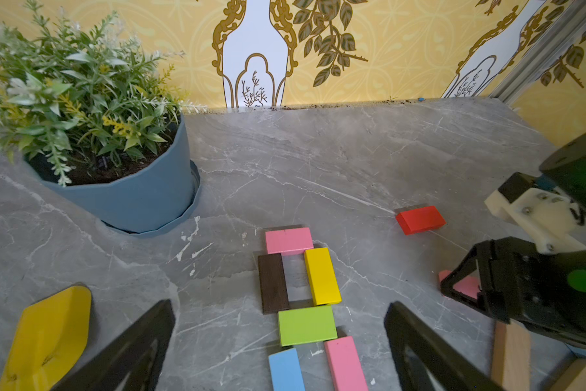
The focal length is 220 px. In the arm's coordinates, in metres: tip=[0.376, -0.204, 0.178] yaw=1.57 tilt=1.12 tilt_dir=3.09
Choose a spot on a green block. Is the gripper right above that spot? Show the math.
Green block: at (307, 325)
Where the gripper would land: (260, 344)
Offset right in the image: about 0.048 m
Offset up in the image: about 0.015 m
Image right, in the arm's axes = (cos(yaw), sin(yaw)) = (cos(1.57), sin(1.57)) = (0.001, 1.000)
Image up, in the arm's axes = (-sin(yaw), cos(yaw)) = (-1.000, 0.001)
Move = offset right * image right + offset up * image up = 0.048 * (0.001, 1.000) + 0.015 * (-1.000, 0.001) = (-0.015, 0.048) m
Goal = tip + move = (0.376, -0.204) + (-0.015, 0.048) = (0.361, -0.156) m
Length of the move = sqrt((-0.015)^2 + 0.048^2) = 0.050 m
Lined up (within 0.02 m)? 0.050 >= 0.02, so no
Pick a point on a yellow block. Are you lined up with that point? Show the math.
Yellow block: at (322, 279)
Where the gripper would land: (260, 344)
Offset right in the image: about 0.071 m
Offset up in the image: about 0.059 m
Image right, in the arm's axes = (cos(yaw), sin(yaw)) = (cos(1.57), sin(1.57)) = (0.001, 1.000)
Image up, in the arm's axes = (-sin(yaw), cos(yaw)) = (-1.000, 0.001)
Move = offset right * image right + offset up * image up = 0.071 * (0.001, 1.000) + 0.059 * (-1.000, 0.001) = (-0.059, 0.071) m
Goal = tip + move = (0.376, -0.204) + (-0.059, 0.071) = (0.317, -0.133) m
Length of the move = sqrt((-0.059)^2 + 0.071^2) = 0.092 m
Lined up (within 0.02 m)? 0.092 >= 0.02, so no
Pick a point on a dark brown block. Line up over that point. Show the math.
Dark brown block: at (274, 296)
Where the gripper would land: (260, 344)
Offset right in the image: about 0.014 m
Offset up in the image: about 0.041 m
Image right, in the arm's axes = (cos(yaw), sin(yaw)) = (cos(1.57), sin(1.57)) = (0.001, 1.000)
Image up, in the arm's axes = (-sin(yaw), cos(yaw)) = (-1.000, 0.001)
Move = offset right * image right + offset up * image up = 0.014 * (0.001, 1.000) + 0.041 * (-1.000, 0.001) = (-0.041, 0.014) m
Goal = tip + move = (0.376, -0.204) + (-0.041, 0.014) = (0.335, -0.190) m
Length of the move = sqrt((-0.041)^2 + 0.014^2) = 0.043 m
Lined up to begin with (within 0.02 m)? 0.043 >= 0.02, so no
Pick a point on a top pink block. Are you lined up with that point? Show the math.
Top pink block: at (289, 242)
Where the gripper would land: (260, 344)
Offset right in the image: about 0.033 m
Offset up in the image: about 0.101 m
Image right, in the arm's axes = (cos(yaw), sin(yaw)) = (cos(1.57), sin(1.57)) = (0.001, 1.000)
Image up, in the arm's axes = (-sin(yaw), cos(yaw)) = (-1.000, 0.001)
Move = offset right * image right + offset up * image up = 0.033 * (0.001, 1.000) + 0.101 * (-1.000, 0.001) = (-0.101, 0.033) m
Goal = tip + move = (0.376, -0.204) + (-0.101, 0.033) = (0.275, -0.171) m
Length of the move = sqrt((-0.101)^2 + 0.033^2) = 0.106 m
Lined up (within 0.02 m)? 0.106 >= 0.02, so no
